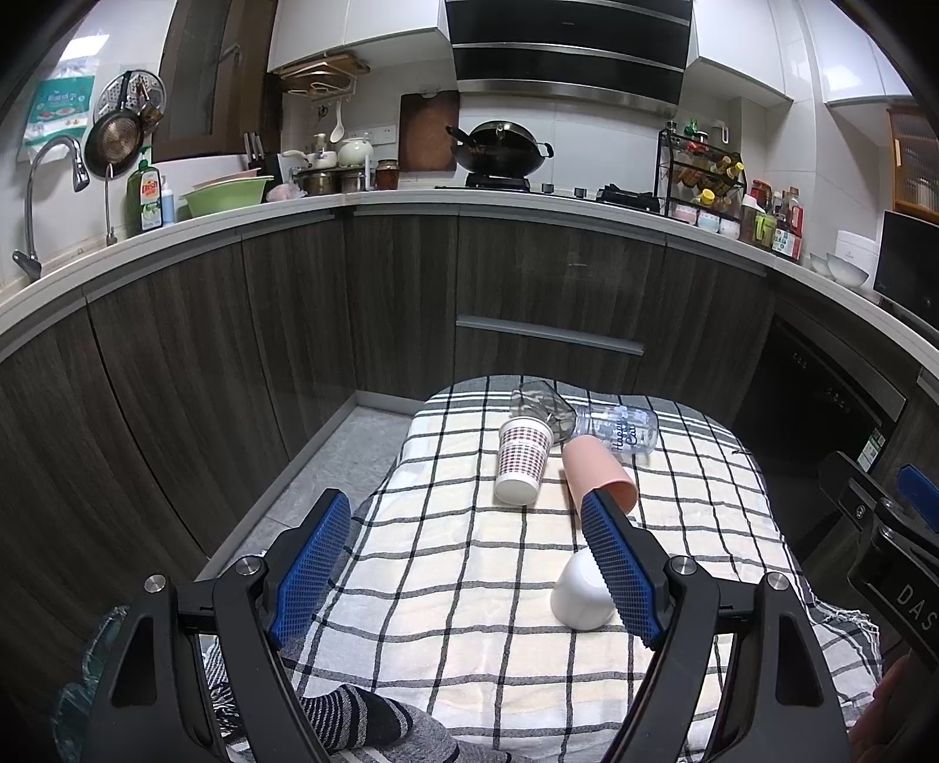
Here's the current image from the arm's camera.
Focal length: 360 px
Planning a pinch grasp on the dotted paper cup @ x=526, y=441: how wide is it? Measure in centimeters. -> roughly 5.7 centimeters
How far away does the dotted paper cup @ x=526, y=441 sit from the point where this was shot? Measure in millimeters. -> It's roughly 422 millimeters from the lens.
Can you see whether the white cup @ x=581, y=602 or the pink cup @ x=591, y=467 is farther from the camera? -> The pink cup, it's more distant.
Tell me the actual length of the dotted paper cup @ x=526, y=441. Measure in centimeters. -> I'd say 10.8 centimeters.
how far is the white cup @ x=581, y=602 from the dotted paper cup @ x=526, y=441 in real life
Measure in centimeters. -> roughly 20.6 centimeters
